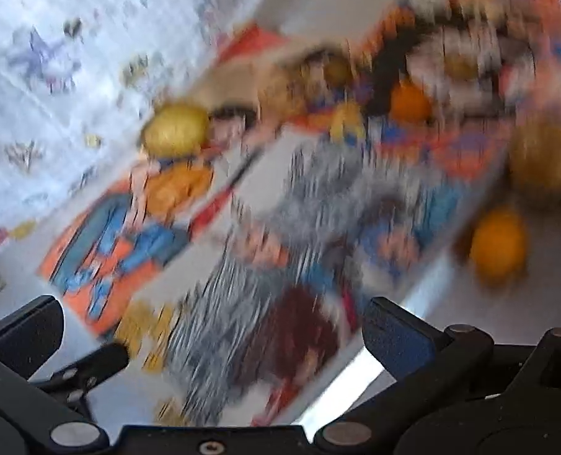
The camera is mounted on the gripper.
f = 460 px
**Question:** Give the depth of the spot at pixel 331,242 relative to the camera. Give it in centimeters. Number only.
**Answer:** 31.5

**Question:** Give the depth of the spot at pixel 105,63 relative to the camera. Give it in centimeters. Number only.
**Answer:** 37.4

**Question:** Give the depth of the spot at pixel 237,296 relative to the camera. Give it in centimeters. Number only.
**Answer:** 31.9

